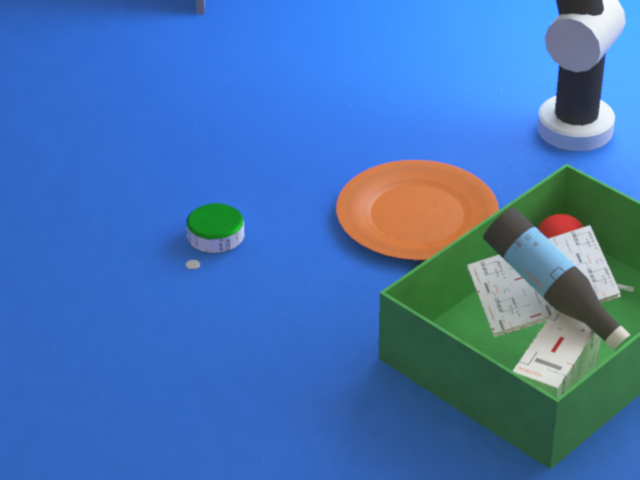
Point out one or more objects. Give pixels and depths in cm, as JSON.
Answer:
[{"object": "can", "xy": [215, 228], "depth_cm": 257.3}, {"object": "plate", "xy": [413, 207], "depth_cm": 265.9}]

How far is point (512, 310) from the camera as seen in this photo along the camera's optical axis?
7.718 feet

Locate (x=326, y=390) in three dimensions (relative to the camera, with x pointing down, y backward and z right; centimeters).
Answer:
(20.2, -235.5, 0.9)

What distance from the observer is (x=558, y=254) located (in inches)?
90.99

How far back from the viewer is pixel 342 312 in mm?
2478

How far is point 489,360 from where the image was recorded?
222.3cm

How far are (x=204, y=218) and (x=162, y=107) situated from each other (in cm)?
35.4

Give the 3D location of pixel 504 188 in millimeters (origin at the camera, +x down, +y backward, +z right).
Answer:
(-79, -2701, 285)

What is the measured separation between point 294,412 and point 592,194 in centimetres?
56.1

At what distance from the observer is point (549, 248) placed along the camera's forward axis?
2312 mm

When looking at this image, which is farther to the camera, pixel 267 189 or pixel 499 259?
pixel 267 189

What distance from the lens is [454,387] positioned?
2.305m

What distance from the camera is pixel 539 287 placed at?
2309 mm

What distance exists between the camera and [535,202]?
2.522 meters

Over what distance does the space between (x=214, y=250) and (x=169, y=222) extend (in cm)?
10.7

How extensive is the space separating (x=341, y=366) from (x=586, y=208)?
1.483 feet

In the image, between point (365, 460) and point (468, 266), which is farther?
point (468, 266)

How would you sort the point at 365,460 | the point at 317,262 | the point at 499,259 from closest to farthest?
the point at 365,460 → the point at 499,259 → the point at 317,262
